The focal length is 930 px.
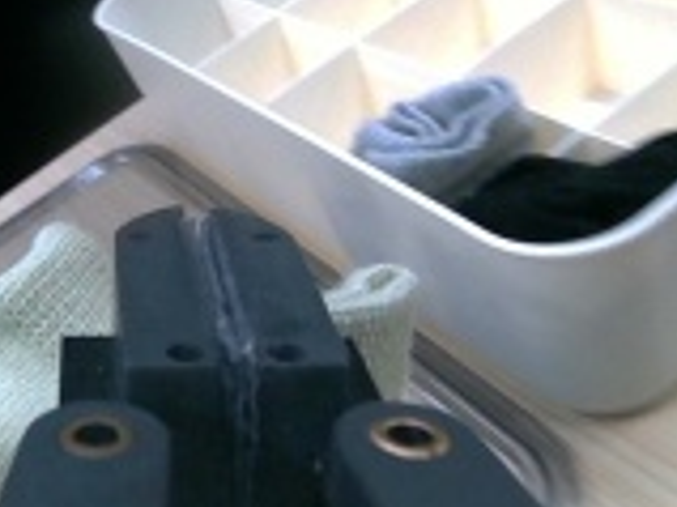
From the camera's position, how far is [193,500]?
0.081 meters

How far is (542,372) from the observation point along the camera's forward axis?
28.2 centimetres

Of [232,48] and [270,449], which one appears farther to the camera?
[232,48]

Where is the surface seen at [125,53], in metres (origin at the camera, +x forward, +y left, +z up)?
(0.411, 0.096, 0.091)

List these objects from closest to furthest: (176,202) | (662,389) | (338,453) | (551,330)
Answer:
(338,453), (551,330), (662,389), (176,202)

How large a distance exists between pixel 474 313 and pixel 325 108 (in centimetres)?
13.4

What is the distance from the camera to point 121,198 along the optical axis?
44.0cm

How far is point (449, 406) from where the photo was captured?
303mm

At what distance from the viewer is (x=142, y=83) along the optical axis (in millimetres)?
420

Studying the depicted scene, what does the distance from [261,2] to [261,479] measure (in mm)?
419

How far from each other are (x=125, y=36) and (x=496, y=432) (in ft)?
0.736

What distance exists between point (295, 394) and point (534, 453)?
217 mm

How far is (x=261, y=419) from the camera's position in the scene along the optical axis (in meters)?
0.079

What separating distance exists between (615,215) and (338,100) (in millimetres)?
165

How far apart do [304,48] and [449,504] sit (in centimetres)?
37.1

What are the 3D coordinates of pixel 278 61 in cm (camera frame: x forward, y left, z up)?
(42.9, 2.8, 8.8)

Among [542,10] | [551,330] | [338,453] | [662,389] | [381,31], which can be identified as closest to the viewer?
[338,453]

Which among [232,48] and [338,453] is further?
[232,48]

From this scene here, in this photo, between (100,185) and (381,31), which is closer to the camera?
(381,31)

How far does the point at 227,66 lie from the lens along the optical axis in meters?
0.416

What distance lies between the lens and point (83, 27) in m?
1.247

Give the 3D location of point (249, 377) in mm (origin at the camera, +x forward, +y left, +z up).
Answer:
(80, 8, -11)

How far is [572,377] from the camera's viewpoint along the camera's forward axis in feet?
0.898
